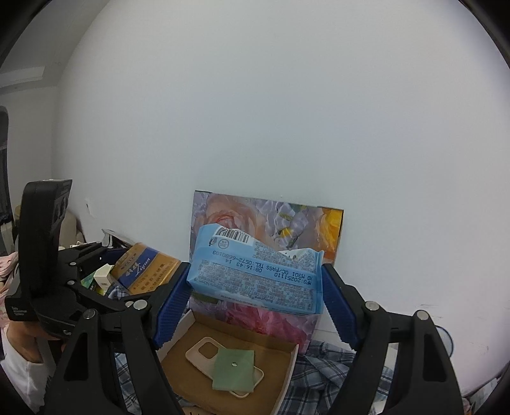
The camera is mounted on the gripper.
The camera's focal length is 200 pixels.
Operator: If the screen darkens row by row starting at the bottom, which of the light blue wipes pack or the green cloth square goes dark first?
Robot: the green cloth square
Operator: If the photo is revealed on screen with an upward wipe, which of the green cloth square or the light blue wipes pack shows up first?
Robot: the green cloth square
